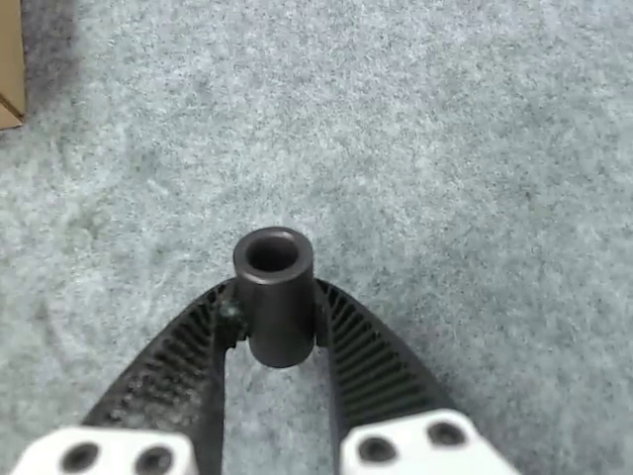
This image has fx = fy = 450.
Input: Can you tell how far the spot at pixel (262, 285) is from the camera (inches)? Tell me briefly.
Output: The depth of the spot at pixel (262, 285) is 4.1 inches.
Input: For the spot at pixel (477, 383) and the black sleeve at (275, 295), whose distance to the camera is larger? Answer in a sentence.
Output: Seen from the camera, of the spot at pixel (477, 383) and the black sleeve at (275, 295) the further one is the spot at pixel (477, 383).
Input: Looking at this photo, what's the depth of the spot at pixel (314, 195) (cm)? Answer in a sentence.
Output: In camera coordinates, the spot at pixel (314, 195) has a depth of 16.4 centimetres.
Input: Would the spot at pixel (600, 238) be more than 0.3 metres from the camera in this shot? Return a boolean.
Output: False
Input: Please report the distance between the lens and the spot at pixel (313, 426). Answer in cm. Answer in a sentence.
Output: The distance between the lens and the spot at pixel (313, 426) is 13.9 centimetres.
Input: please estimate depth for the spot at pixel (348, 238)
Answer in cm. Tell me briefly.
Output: The spot at pixel (348, 238) sits 15.8 centimetres from the camera.
